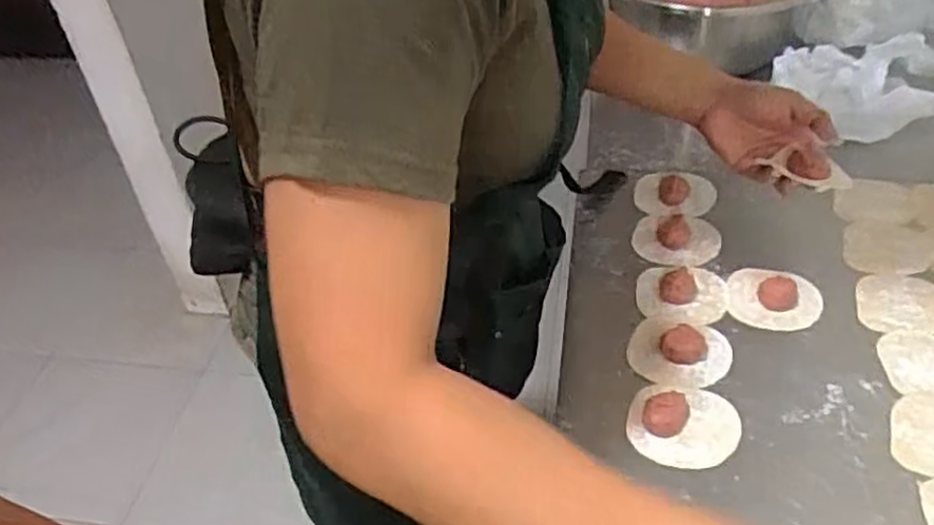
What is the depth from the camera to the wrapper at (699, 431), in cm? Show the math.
Opposite edges: (625, 427), (742, 427)
Real size across the line of sight ≈ 9.3 cm
Apparent size = 742 − 625 = 117 px
Focal length ≈ 750 px
Distance from the camera = focal length × real size / apparent size = 750 × 9.3 / 117 = 59.6 cm
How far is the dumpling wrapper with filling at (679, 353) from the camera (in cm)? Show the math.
Opposite edges: (626, 346), (732, 360)
Real size across the line of sight ≈ 9.3 cm
Apparent size = √((732 − 626)² + (360 − 346)²) = 107 px
Distance from the camera = focal length × real size / apparent size = 750 × 9.3 / 107 = 65.2 cm
